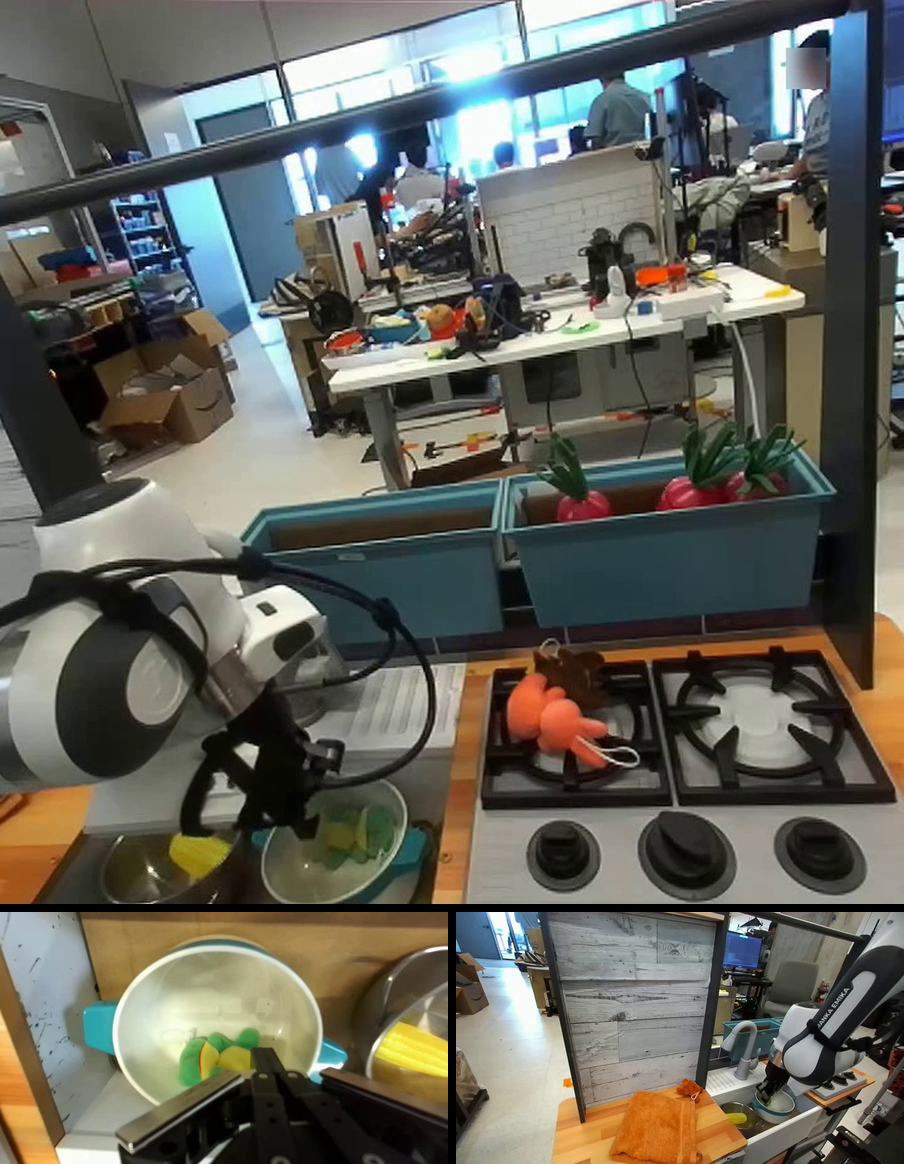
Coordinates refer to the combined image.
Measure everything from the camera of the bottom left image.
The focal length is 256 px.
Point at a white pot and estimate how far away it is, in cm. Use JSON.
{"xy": [213, 993], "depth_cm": 19.3}
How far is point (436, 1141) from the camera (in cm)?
8.7
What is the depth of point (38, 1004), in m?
0.144
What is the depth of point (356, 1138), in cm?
7.7
